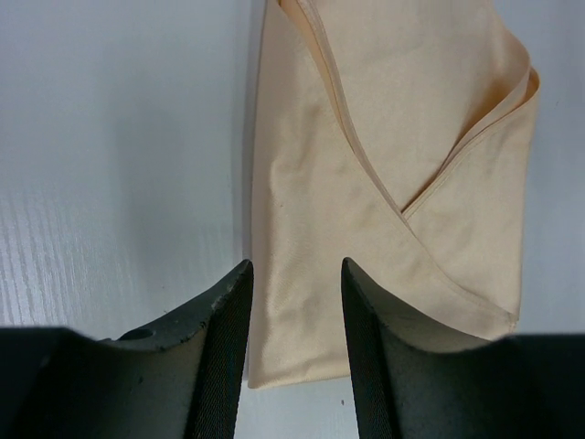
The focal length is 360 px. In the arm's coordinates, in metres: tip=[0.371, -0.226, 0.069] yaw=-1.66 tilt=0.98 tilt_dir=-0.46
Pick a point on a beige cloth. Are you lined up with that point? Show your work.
Beige cloth: at (393, 145)
Going straight down, the gripper lands at: (245, 255)
Offset right in the image ≈ 0.106 m
Offset up in the image ≈ 0.072 m
Image right, in the arm's axes = (cos(yaw), sin(yaw)) = (cos(-1.66), sin(-1.66)) = (-0.089, -0.996)
Image up, in the arm's axes = (-sin(yaw), cos(yaw)) = (0.996, -0.089)
Move = offset right * image right + offset up * image up = 0.106 * (-0.089, -0.996) + 0.072 * (0.996, -0.089) = (0.062, -0.112) m
Target = tip + move = (0.371, -0.226) + (0.062, -0.112) = (0.433, -0.338) m
Length of the move = sqrt(0.062^2 + (-0.112)^2) = 0.128 m
Lined up (within 0.02 m)? 0.128 >= 0.02, so no
